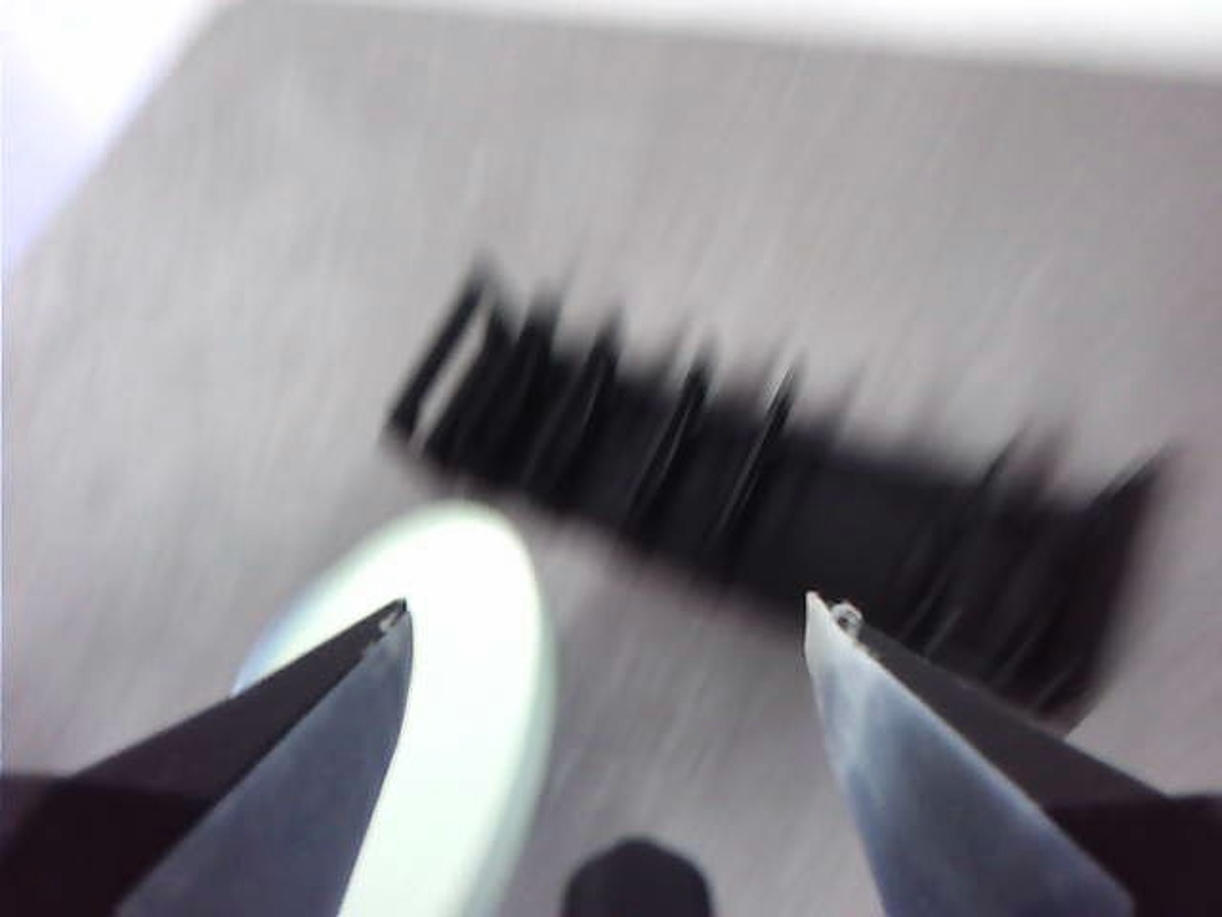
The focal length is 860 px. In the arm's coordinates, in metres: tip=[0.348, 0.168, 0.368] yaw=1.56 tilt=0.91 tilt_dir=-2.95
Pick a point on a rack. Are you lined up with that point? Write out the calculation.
Rack: pixel (764, 480)
Spot straight below the gripper: (792, 846)
Gap right in the picture ≈ 0.002 m
Gap up in the picture ≈ 0.196 m
Picture right, in the arm's axes = (cos(yaw), sin(yaw)) = (cos(1.56), sin(1.56)) = (0.011, 1.000)
Picture up, in the arm's axes = (-sin(yaw), cos(yaw)) = (-1.000, 0.011)
Move = gap right · picture right + gap up · picture up = 0.002 · (0.011, 1.000) + 0.196 · (-1.000, 0.011) = (-0.196, 0.004) m
Goal = tip + move = (0.348, 0.168) + (-0.196, 0.004) = (0.152, 0.172) m
Length of the move = √((-0.196)² + 0.004²) = 0.196 m
Lined up (within 0.02 m)? 0.196 ≥ 0.02, so no
